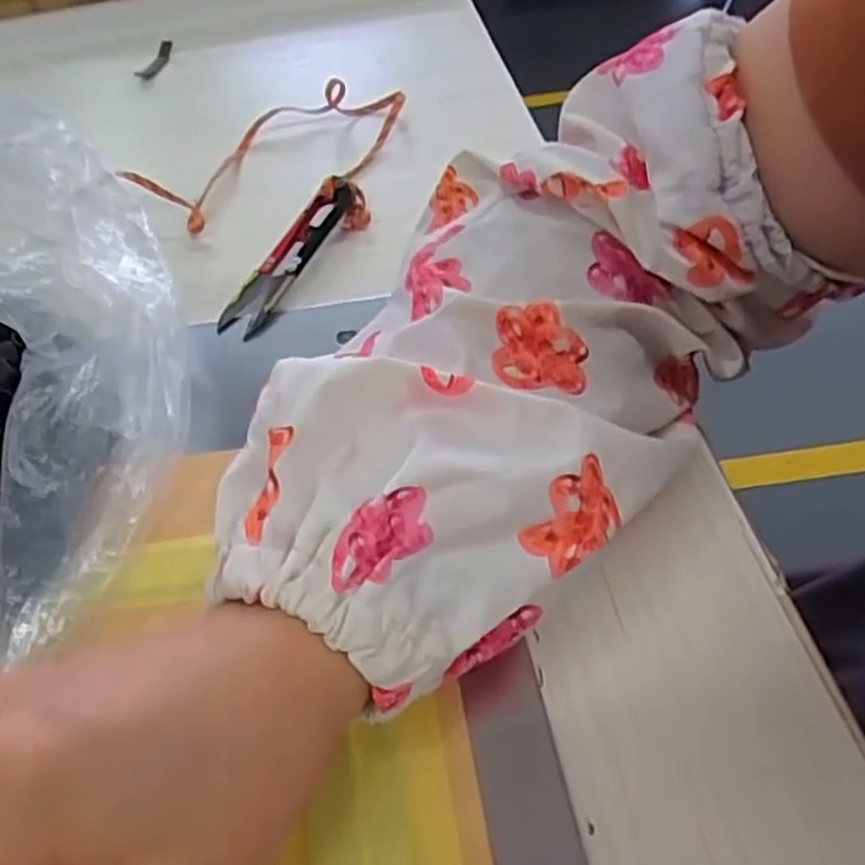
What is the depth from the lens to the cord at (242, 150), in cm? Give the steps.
Edges: (164, 199), (404, 94)
Physical size across the view ≈ 14.2 cm
Apparent size = √((404 - 164)² + (199 - 94)²) = 262 px
Focal length ≈ 760 px
Distance = focal length × physical size / apparent size = 760 × 14.2 / 262 = 41.2 cm
